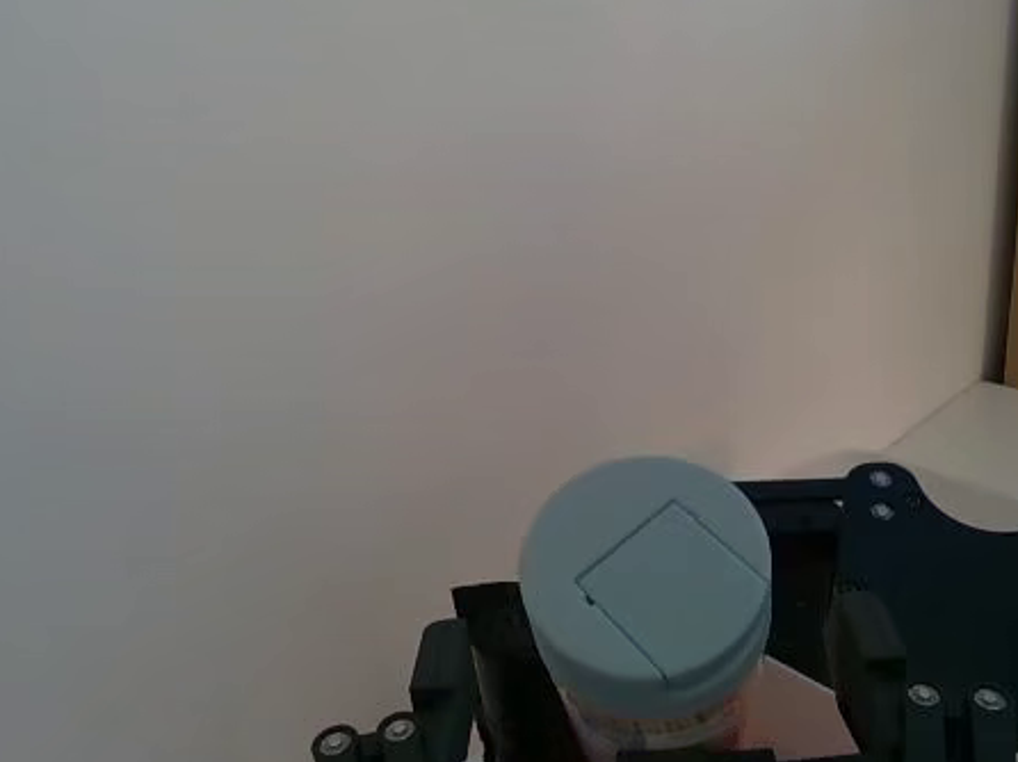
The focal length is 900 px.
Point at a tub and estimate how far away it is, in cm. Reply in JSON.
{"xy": [642, 594], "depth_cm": 17.0}
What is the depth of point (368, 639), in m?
0.43
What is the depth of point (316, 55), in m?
0.36
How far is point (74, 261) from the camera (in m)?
0.31
